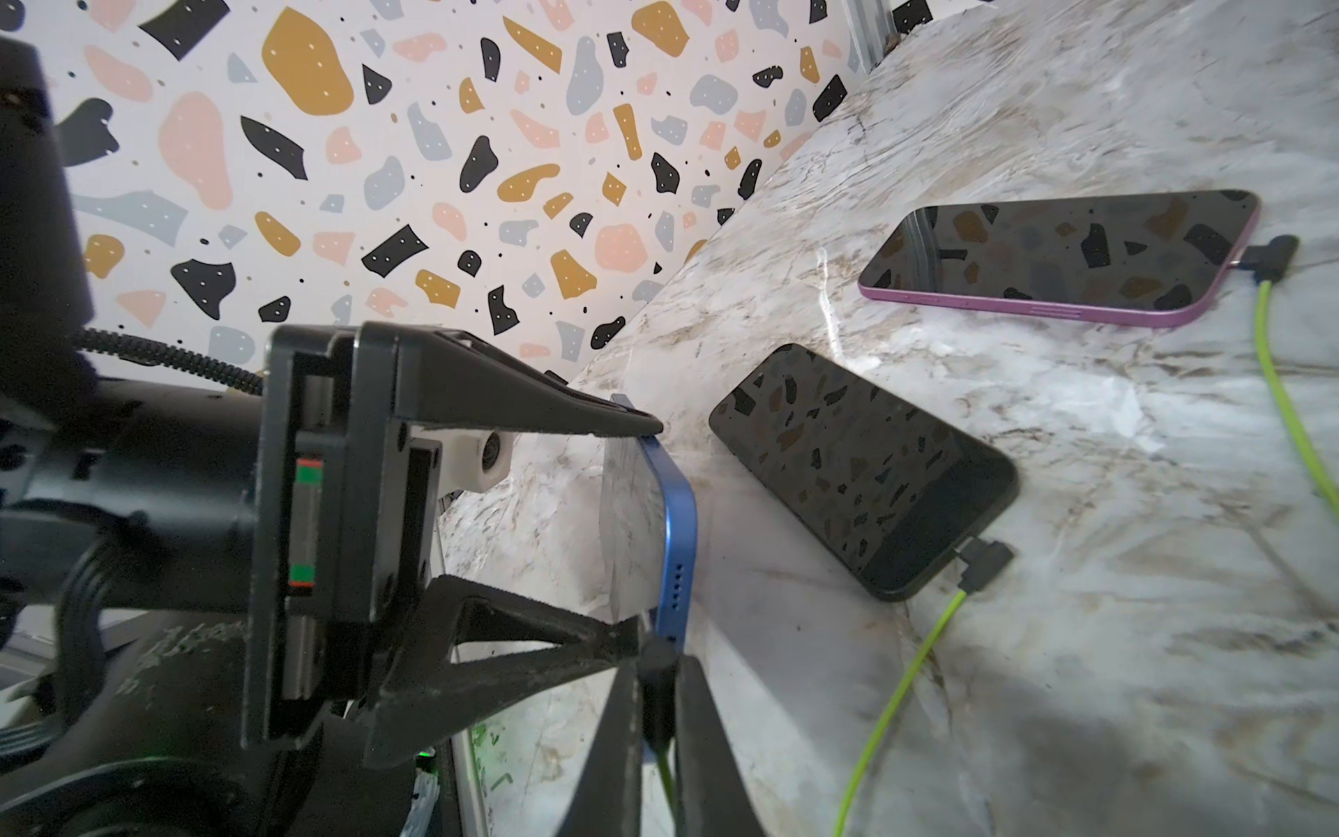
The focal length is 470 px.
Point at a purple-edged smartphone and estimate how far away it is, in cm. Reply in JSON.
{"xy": [1127, 259], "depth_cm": 19.9}
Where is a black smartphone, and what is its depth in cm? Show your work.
Pixel: (890, 483)
Endpoints: (799, 518), (912, 405)
Size in pixels = sqrt((912 - 799)^2 + (518 - 405)^2) = 160 px
Physical size: about 7.0 cm
Depth = focal length * physical size / size in pixels = 470 * 7.0 / 160 = 20.6 cm
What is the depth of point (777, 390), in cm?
26.7
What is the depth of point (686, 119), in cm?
52.0
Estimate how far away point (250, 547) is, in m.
0.114
